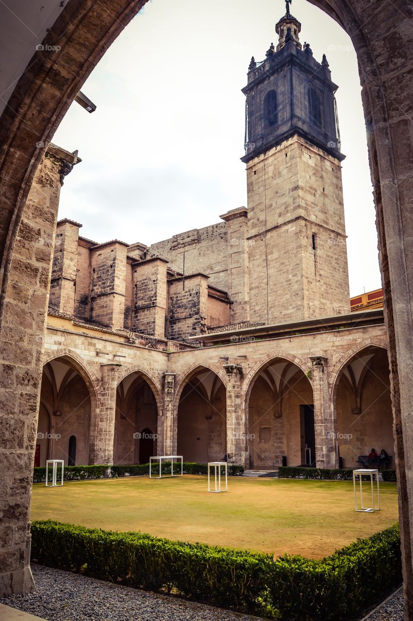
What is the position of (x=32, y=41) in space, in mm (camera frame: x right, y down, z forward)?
(-1152, -1784, 3141)

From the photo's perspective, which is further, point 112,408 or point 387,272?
point 112,408

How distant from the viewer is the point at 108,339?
16031 millimetres

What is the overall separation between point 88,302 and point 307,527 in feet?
56.8

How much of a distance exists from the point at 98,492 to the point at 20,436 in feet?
24.7

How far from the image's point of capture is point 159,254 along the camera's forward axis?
1209 inches

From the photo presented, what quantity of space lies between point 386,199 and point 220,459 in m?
18.1

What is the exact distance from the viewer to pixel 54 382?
17.0m

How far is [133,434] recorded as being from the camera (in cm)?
2023

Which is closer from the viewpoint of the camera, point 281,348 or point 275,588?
point 275,588

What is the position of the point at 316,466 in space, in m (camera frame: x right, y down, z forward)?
(3.39, 4.83, 14.59)

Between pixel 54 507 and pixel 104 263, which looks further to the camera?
pixel 104 263

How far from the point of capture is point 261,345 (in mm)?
16391

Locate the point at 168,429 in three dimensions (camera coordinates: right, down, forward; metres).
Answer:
(-1.41, 4.40, 17.55)

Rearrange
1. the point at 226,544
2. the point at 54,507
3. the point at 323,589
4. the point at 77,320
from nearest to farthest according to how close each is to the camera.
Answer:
1. the point at 323,589
2. the point at 226,544
3. the point at 54,507
4. the point at 77,320

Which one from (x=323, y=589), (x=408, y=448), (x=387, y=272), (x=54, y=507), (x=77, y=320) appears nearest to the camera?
(x=408, y=448)

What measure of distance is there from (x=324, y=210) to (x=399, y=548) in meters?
19.0

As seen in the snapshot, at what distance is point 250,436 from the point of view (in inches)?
679

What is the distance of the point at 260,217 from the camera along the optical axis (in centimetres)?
2234

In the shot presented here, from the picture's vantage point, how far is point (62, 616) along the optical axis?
11.2ft

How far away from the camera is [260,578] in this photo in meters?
3.74

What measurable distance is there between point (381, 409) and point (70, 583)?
1436cm

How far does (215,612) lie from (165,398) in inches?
561
